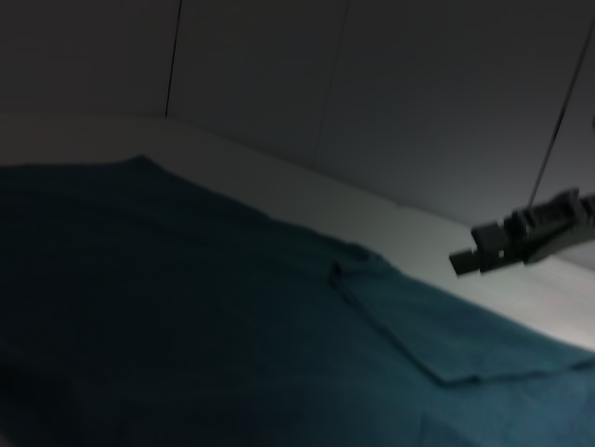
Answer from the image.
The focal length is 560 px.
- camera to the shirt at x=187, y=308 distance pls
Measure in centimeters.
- Approx. 45.2 centimetres
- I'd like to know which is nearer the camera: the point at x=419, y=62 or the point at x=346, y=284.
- The point at x=346, y=284
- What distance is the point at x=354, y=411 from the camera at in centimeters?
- Approx. 37.3 centimetres
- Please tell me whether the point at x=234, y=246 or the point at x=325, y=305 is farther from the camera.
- The point at x=234, y=246
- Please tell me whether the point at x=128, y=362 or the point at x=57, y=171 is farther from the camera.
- The point at x=57, y=171
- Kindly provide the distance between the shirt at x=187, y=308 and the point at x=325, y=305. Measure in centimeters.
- Approx. 12.9 centimetres
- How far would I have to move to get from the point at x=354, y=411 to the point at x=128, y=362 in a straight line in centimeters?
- Approx. 15.1 centimetres
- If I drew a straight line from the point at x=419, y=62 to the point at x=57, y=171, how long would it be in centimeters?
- Approx. 57.2 centimetres
